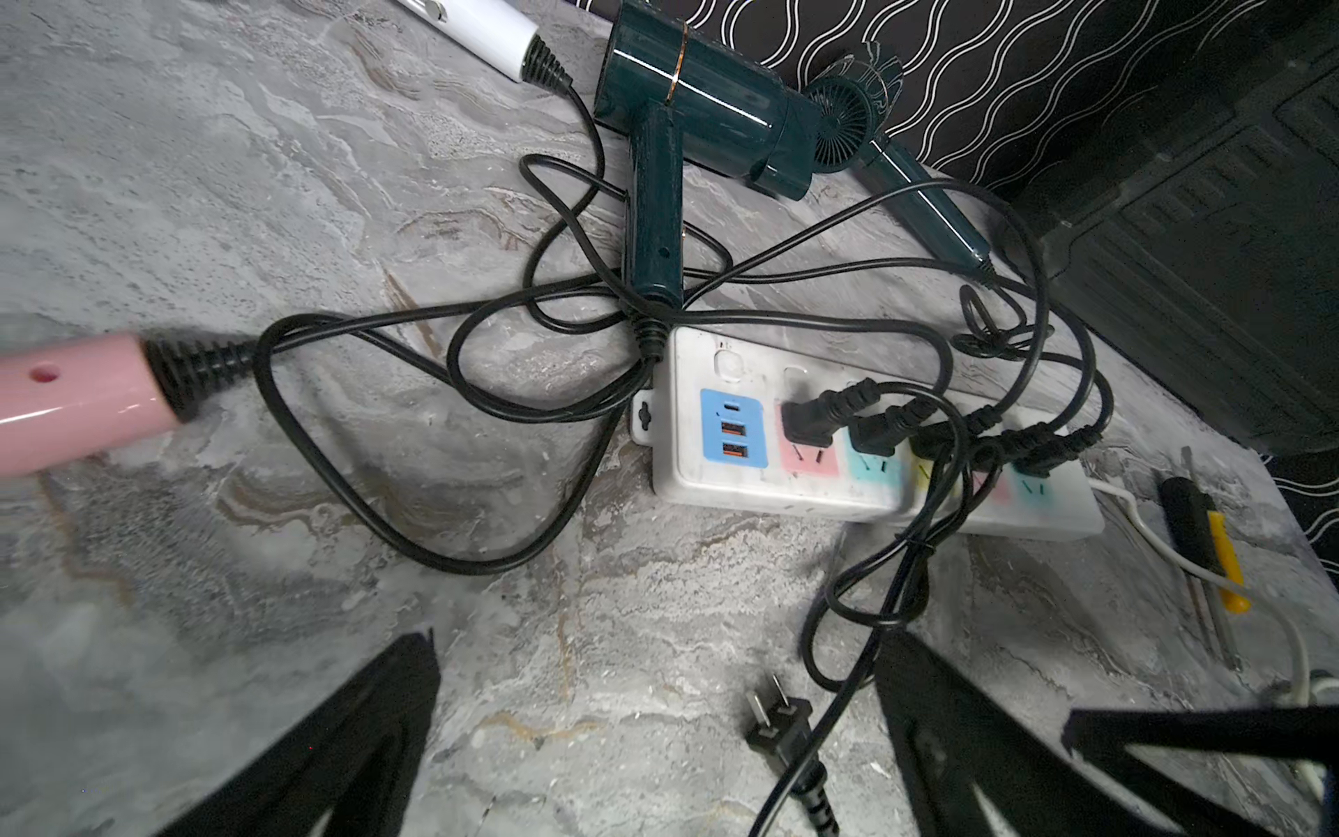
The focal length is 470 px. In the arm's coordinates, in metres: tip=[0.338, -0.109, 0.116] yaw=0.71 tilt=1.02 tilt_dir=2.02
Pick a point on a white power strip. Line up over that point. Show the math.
White power strip: at (723, 486)
Where the gripper would land: (553, 665)
Gap right in the picture ≈ 0.061 m
Gap up in the picture ≈ 0.065 m
Picture right, in the arm's axes = (cos(yaw), sin(yaw)) = (cos(0.71), sin(0.71)) = (0.758, 0.652)
Picture up, in the arm's axes = (-sin(yaw), cos(yaw)) = (-0.652, 0.758)
Move = gap right × picture right + gap up × picture up = 0.061 × (0.758, 0.652) + 0.065 × (-0.652, 0.758) = (0.004, 0.089) m
New position = tip + move = (0.338, -0.109) + (0.004, 0.089) = (0.342, -0.020) m
Length of the move = √(0.004² + 0.089²) = 0.089 m
Already lined up (within 0.02 m)? 0.089 ≥ 0.02, so no
